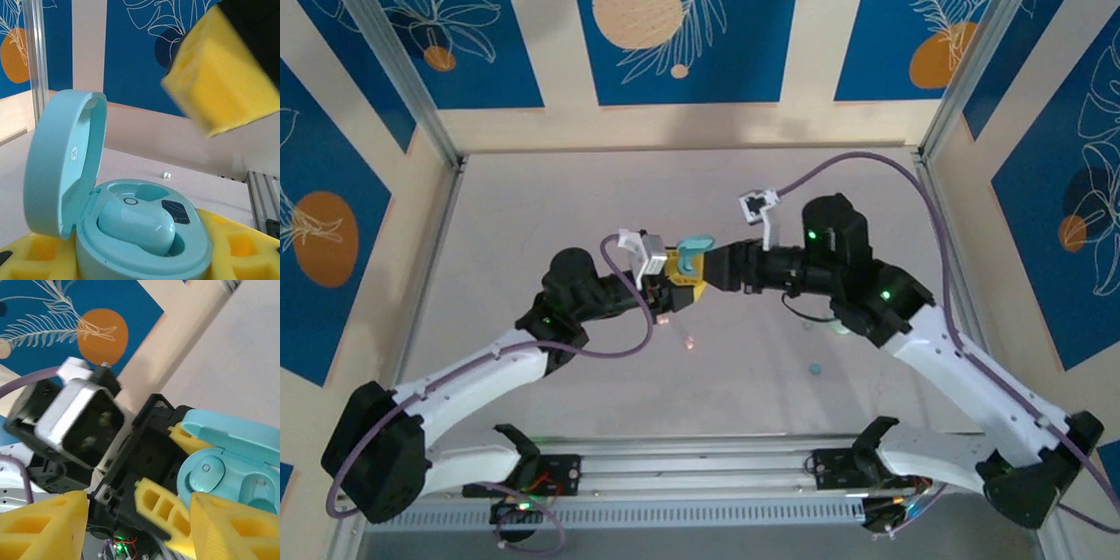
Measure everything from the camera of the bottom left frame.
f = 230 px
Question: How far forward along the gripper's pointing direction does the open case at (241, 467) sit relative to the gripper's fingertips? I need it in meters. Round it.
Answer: Estimated 0.02 m.

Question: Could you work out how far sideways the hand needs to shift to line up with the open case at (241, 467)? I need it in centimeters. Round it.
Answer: It comes to 5 cm right.

